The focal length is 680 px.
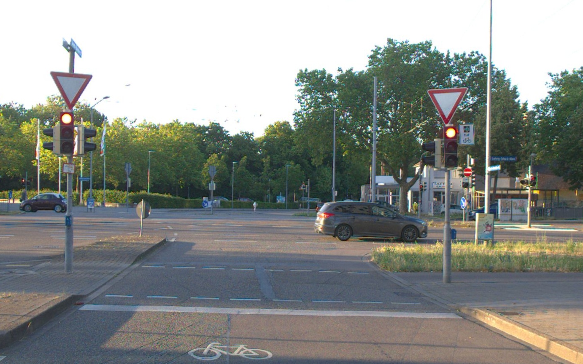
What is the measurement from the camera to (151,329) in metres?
8.23

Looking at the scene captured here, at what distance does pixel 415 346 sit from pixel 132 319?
372 centimetres

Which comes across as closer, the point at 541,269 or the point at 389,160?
the point at 541,269

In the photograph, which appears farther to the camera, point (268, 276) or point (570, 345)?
point (268, 276)

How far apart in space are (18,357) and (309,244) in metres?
18.2

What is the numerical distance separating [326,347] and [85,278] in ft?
23.0

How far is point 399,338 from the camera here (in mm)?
8082

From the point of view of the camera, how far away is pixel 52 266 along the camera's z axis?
15.2 meters

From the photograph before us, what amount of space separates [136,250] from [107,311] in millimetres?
8788

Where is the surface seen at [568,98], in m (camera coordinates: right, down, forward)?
(27.29, -7.84, 68.42)

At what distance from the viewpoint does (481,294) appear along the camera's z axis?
40.5 ft

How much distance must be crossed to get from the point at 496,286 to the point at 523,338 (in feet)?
16.9

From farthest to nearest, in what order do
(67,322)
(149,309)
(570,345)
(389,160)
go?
1. (389,160)
2. (149,309)
3. (67,322)
4. (570,345)

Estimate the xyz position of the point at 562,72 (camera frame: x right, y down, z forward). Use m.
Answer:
(29.51, -11.33, 75.60)

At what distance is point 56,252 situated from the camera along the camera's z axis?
18850 millimetres

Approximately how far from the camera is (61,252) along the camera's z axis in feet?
62.1

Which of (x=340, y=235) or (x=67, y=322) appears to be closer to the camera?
(x=67, y=322)

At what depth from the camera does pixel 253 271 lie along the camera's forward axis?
602 inches

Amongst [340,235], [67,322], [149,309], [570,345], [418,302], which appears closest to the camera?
[570,345]

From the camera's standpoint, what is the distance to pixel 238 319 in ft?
30.3

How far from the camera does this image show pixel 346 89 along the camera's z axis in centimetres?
6519

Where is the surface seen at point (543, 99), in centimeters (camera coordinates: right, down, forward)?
(2598, -809, 7159)

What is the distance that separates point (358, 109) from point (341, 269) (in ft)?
163
